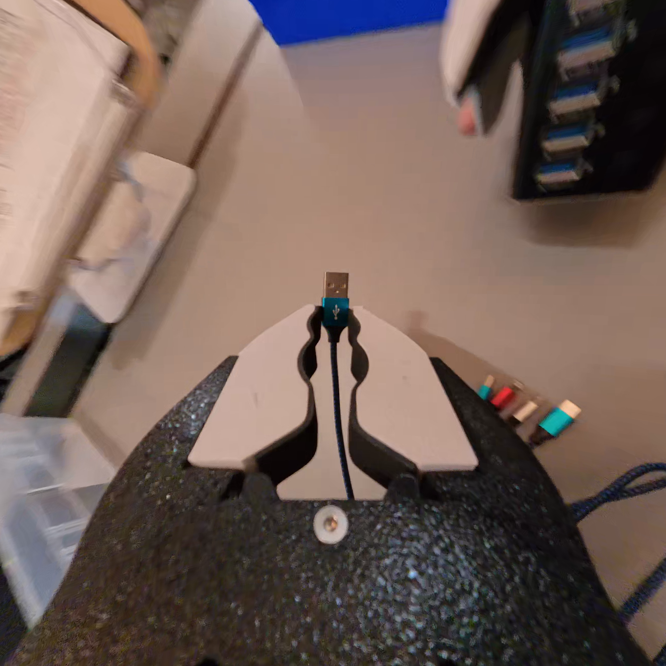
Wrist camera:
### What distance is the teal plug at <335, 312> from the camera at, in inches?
5.3 in.

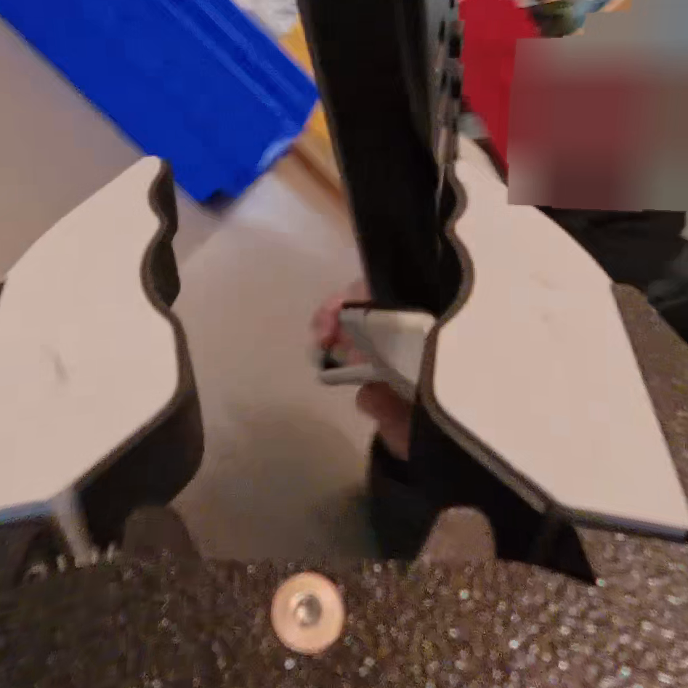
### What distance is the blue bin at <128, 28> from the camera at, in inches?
14.6 in.

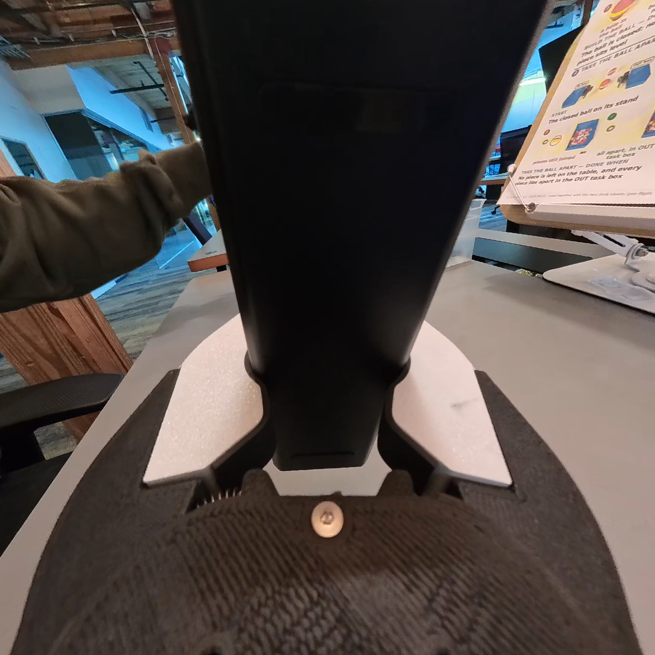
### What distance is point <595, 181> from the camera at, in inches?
10.6 in.

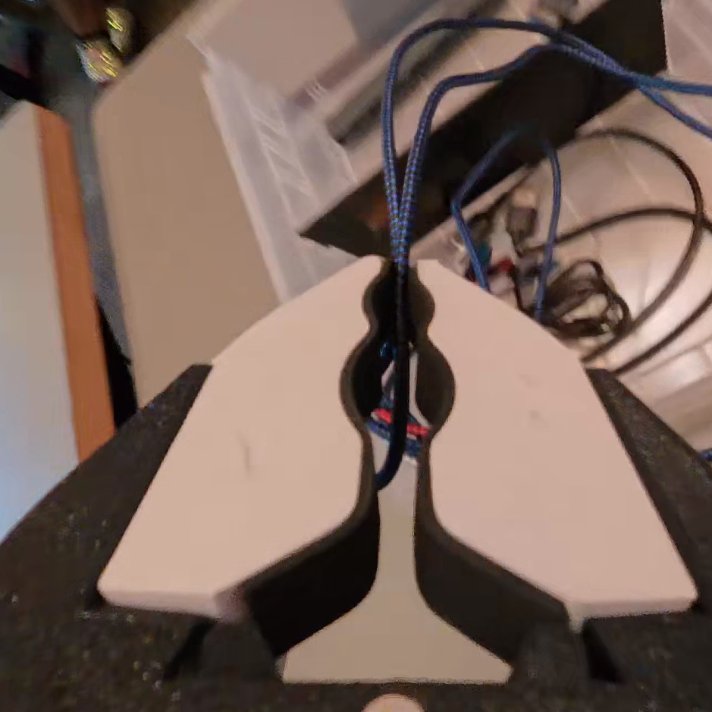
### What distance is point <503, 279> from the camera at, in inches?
12.6 in.

